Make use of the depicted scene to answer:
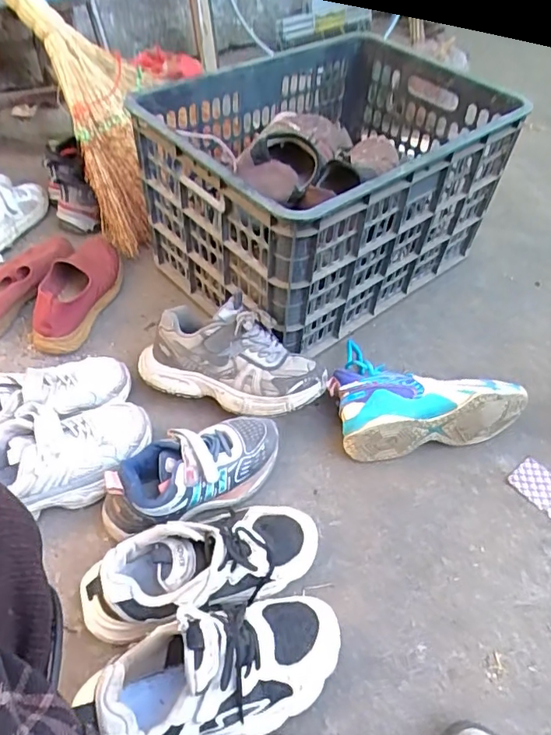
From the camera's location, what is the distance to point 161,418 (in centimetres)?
72.5

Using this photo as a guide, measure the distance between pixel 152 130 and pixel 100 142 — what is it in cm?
27.8

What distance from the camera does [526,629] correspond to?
56.2cm

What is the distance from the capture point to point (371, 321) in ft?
2.79

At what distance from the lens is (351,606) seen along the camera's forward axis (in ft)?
1.89

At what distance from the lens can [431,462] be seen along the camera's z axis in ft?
2.26

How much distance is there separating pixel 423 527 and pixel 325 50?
0.74 metres

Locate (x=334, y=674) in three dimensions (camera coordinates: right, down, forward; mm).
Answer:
(58, 305, 529)

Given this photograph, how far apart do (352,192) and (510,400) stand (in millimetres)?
317

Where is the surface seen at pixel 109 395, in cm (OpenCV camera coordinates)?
(-21.4, 3.6, 68.8)

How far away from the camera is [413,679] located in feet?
1.73

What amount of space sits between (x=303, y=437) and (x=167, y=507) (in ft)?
0.70

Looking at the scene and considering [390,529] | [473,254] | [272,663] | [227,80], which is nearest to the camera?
[272,663]

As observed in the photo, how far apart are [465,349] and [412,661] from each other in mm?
458

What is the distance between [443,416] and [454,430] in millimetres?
40

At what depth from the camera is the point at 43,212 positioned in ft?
3.17

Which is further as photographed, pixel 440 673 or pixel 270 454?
pixel 270 454

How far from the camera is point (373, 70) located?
0.92 m

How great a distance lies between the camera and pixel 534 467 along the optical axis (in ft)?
2.26

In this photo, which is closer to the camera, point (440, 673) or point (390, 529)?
point (440, 673)

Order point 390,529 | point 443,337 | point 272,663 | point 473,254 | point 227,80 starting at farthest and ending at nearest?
1. point 473,254
2. point 443,337
3. point 227,80
4. point 390,529
5. point 272,663

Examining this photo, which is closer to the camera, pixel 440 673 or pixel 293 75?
pixel 440 673

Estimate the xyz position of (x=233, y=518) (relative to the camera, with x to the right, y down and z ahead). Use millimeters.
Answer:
(-45, 162, 570)
